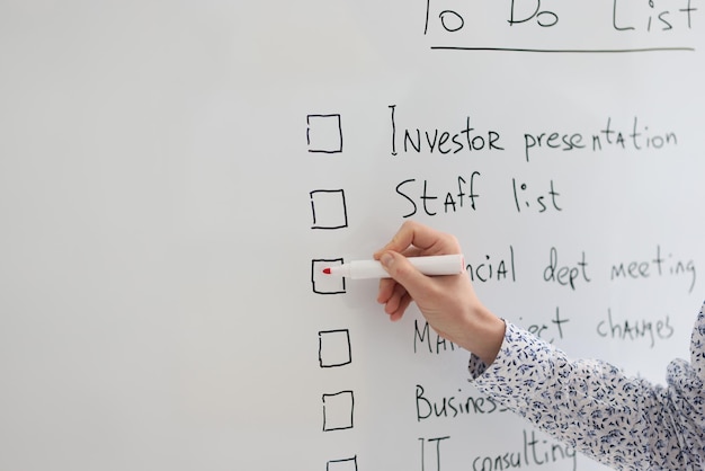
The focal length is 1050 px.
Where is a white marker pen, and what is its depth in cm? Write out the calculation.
Position in the image: (417, 261)
Opposite edges: (323, 272), (464, 263)
Span in the image = √((464 - 323)² + (272 - 263)²) = 141 px
Real span ≈ 13.0 cm
Depth = focal length × real span / span in the image = 1050 × 13.0 / 141 = 96.8 cm
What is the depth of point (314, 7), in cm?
96.9
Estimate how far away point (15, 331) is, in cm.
90.0
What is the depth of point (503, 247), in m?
1.057
